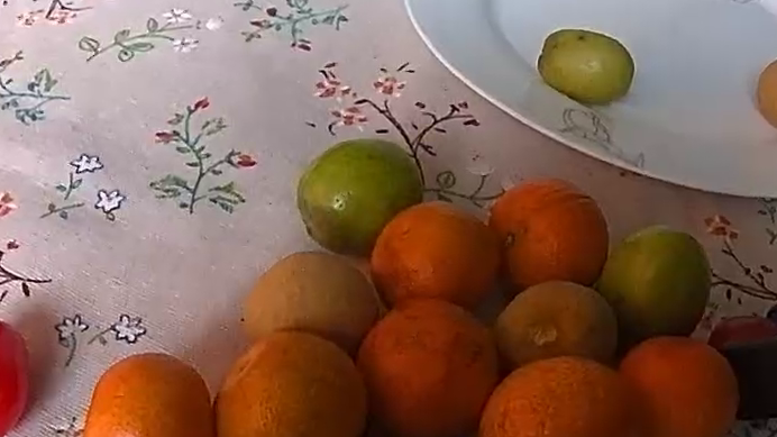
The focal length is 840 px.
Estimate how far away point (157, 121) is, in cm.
24.9
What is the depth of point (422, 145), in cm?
25.3
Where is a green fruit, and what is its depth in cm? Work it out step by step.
Pixel: (357, 182)
Edge pixels: (311, 237), (400, 148)
Span in the image = √((400 - 311)² + (237 - 148)²) = 126 px
Physical span ≈ 3.2 cm
Distance from the camera = focal length · physical span / span in the image = 840 · 3.2 / 126 = 21.3 cm
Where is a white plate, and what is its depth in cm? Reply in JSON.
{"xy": [706, 5], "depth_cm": 32.7}
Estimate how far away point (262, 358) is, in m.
0.164
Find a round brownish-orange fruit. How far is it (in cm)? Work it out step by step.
Pixel: (426, 360)
Edge pixels: (366, 389), (497, 356)
Span in the image = √((497 - 366)² + (389 - 356)²) = 135 px
Physical span ≈ 2.9 cm
Distance from the camera = focal length · physical span / span in the image = 840 · 2.9 / 135 = 18.0 cm
